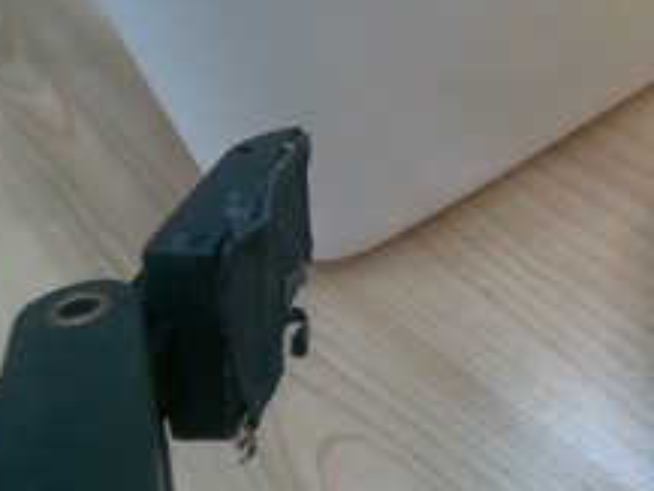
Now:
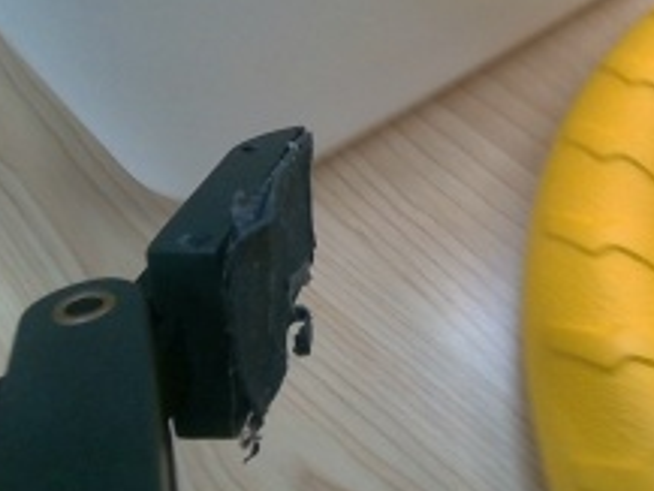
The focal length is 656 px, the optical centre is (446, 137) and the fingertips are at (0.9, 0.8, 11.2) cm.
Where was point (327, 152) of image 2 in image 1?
[445, 205]
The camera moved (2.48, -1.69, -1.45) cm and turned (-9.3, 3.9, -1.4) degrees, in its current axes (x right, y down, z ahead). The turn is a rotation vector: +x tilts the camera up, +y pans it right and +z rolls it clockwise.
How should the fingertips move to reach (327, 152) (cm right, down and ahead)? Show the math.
Match in image 1: (445, 205)
Lens distortion: small
With the camera's turn undone = (445, 205) rotated by (9.3, -3.9, 1.4) degrees = (400, 98)
Parallax in x = 400 - 327 = 73 px
Pixels from centre = 400 - 446 = -46 px
Depth = (focal length * move right - pixels from centre * move ahead) / parallax = (656 * 2.48 - (-46) * (-1.45)) / 73 = (1626.88 - 66.7) / 73 = 1560.18 / 73 = 21.4 cm
Right of the camera = (x - centre x) * depth / focal length = (327 - 446) * 21.4 / 656 = -3.9 cm
Down from the camera = (y - centre y) * depth / focal length = (152 - 137) * 21.4 / 656 = 0.5 cm
From the fingertips = (right, down, depth) - fingertips = (-3.9, 0.5, 21.4) - (0.9, 0.8, 11.2) = (-4.8, -0.3, 10.2) cm
Is that point where the fingertips would close? no
